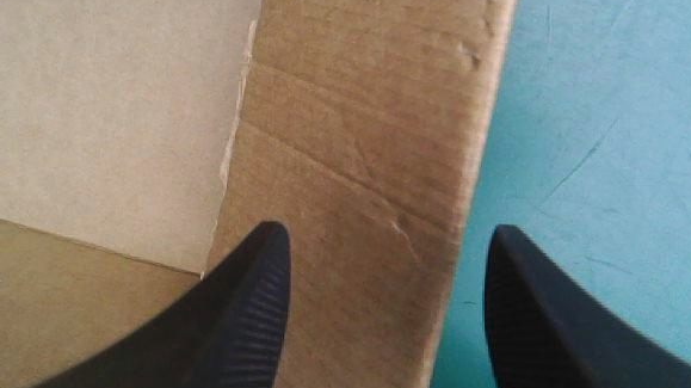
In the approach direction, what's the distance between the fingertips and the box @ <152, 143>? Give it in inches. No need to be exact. 5
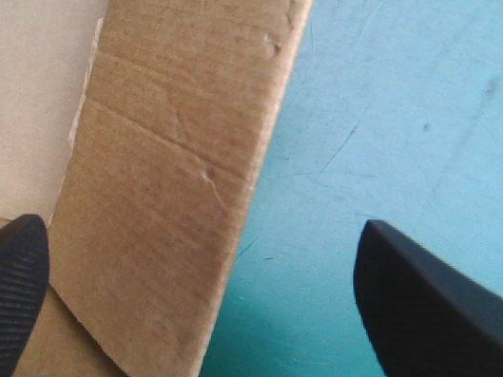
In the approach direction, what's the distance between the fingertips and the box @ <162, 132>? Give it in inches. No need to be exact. 2
